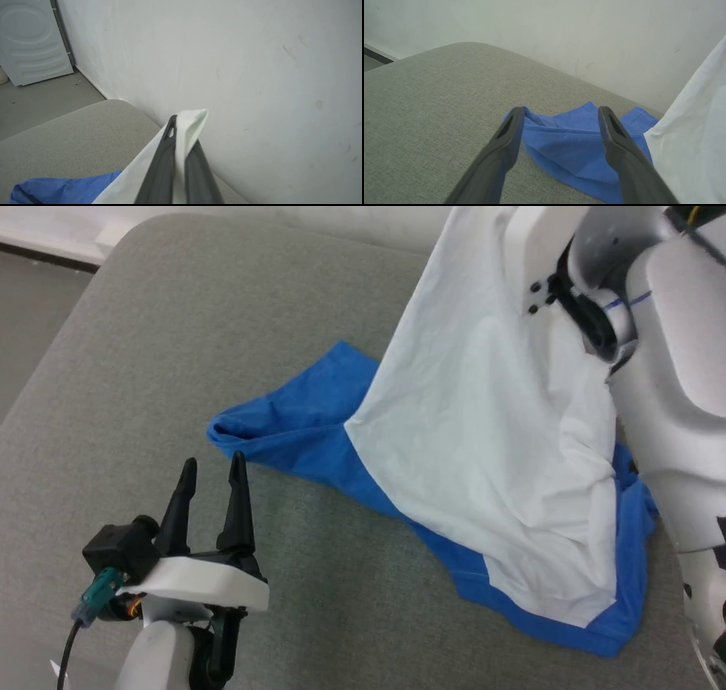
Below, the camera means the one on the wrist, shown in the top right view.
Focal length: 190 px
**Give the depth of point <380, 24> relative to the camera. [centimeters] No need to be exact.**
Looking through the camera, point <380, 24> is about 81 centimeters away.

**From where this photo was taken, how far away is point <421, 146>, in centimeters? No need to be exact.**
Measured from the camera, point <421, 146> is 22 centimeters away.

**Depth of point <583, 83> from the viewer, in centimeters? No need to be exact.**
The camera sees point <583, 83> at a depth of 43 centimeters.

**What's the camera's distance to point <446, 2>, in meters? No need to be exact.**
Point <446, 2> is at a depth of 0.63 meters.

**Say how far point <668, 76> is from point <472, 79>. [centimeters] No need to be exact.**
The distance separating point <668, 76> and point <472, 79> is roughly 49 centimeters.

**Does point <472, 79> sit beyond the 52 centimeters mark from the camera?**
no

